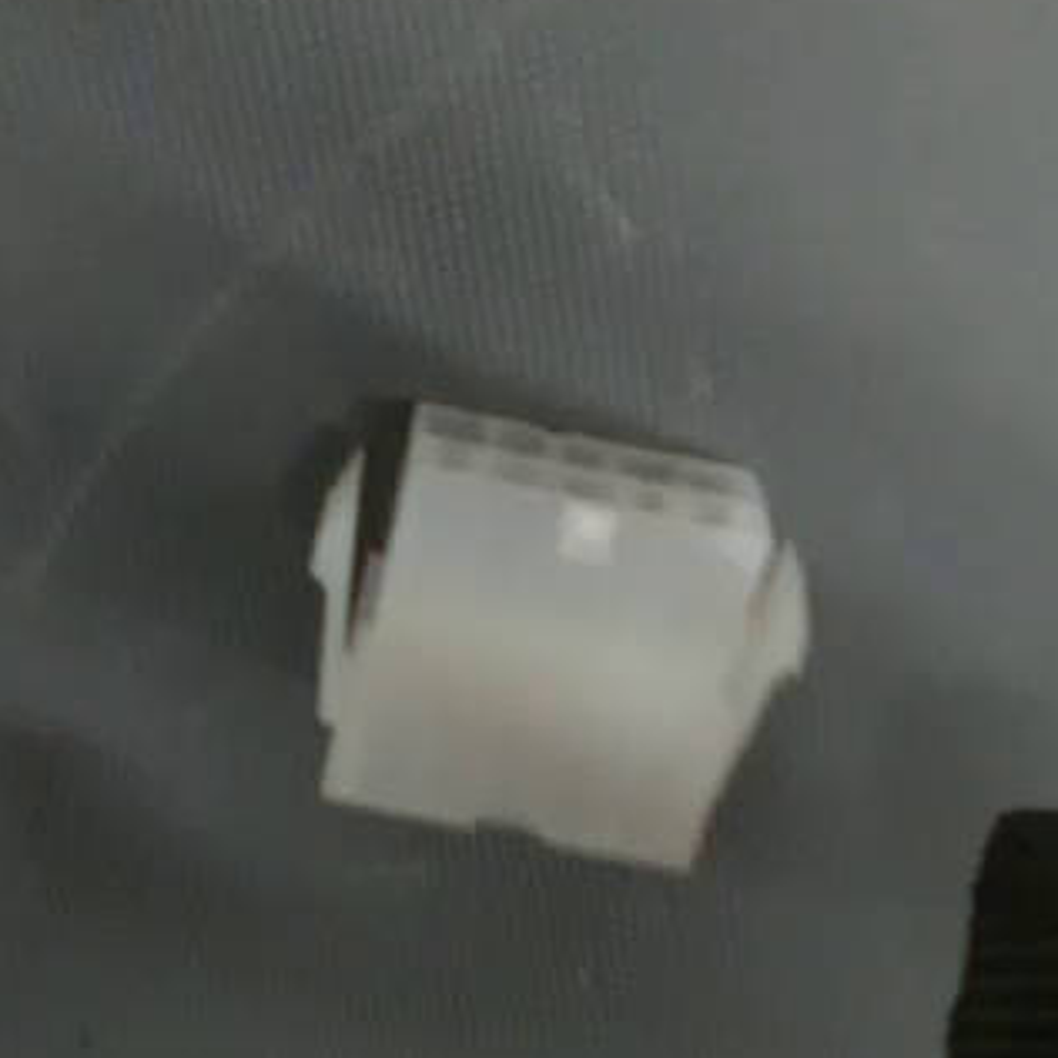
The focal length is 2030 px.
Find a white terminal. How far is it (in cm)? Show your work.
Pixel: (564, 617)
Opposite edges: (326, 592), (776, 682)
Size in the image = sqrt((776 - 326)^2 + (682 - 592)^2) = 459 px
Real size: about 3.0 cm
Depth = focal length * real size / size in the image = 2030 * 3.0 / 459 = 13.3 cm
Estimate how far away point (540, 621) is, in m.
0.13
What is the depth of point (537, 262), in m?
0.13
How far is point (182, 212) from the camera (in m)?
0.13
